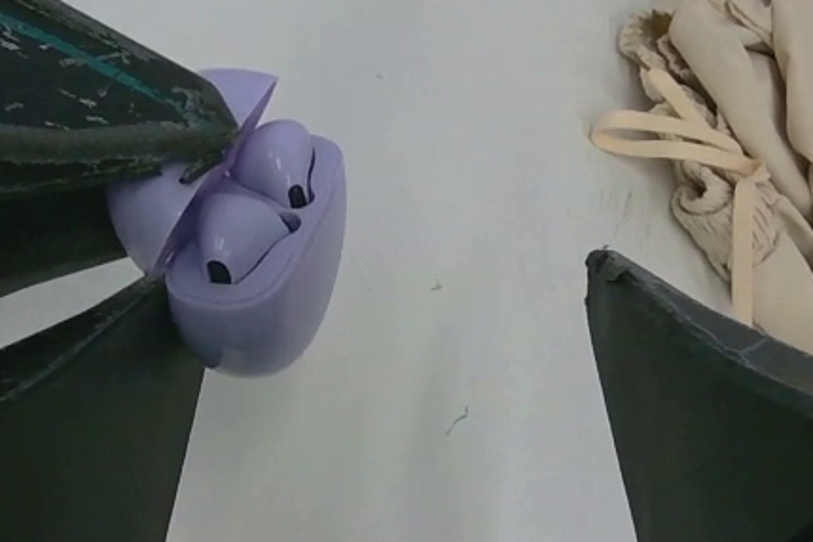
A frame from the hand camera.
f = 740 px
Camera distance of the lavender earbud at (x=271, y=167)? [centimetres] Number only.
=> 11.8
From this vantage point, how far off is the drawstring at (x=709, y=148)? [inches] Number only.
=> 16.6
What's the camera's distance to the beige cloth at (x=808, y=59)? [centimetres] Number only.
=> 45.6
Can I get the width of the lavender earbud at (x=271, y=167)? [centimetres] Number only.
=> 1.2
